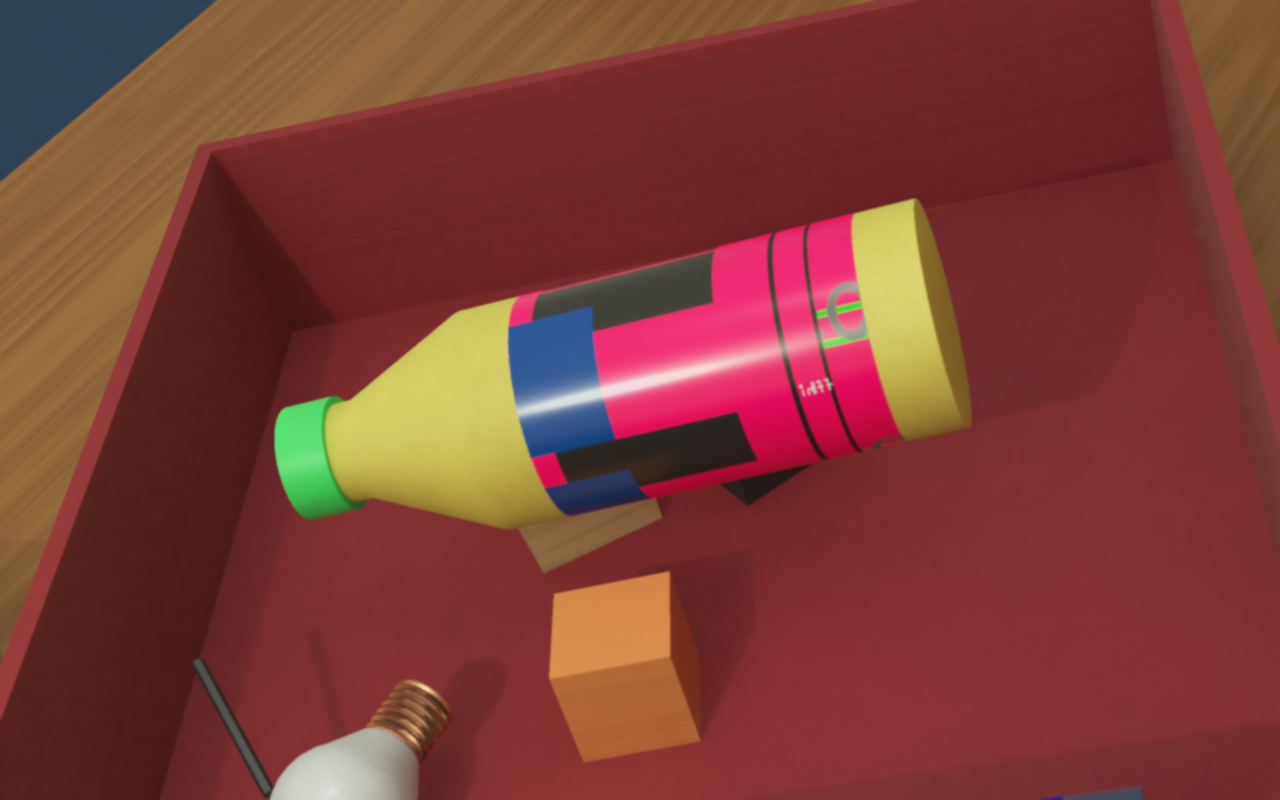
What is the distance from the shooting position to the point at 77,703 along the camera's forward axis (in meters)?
0.55

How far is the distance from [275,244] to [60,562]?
193 mm

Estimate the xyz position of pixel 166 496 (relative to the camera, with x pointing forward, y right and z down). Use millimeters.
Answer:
(619, -131, 27)

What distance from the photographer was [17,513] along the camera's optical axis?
0.71m

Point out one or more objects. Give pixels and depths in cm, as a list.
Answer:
- bulb [373,752]: 53.0 cm

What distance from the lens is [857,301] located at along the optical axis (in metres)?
0.52

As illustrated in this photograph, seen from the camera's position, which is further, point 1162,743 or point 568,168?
point 568,168

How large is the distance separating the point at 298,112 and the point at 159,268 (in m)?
0.23

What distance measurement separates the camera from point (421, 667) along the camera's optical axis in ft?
1.95

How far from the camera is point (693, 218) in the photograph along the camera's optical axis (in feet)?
2.31

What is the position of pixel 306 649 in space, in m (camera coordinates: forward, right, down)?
(0.612, -0.091, 0.068)

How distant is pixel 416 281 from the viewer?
2.380ft

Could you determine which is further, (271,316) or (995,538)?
(271,316)

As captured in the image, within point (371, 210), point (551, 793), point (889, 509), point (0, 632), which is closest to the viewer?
point (551, 793)

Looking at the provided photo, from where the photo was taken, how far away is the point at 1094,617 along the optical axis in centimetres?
54.3

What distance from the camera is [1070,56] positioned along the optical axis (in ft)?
2.17

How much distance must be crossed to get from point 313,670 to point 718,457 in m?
0.14

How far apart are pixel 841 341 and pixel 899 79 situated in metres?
0.18
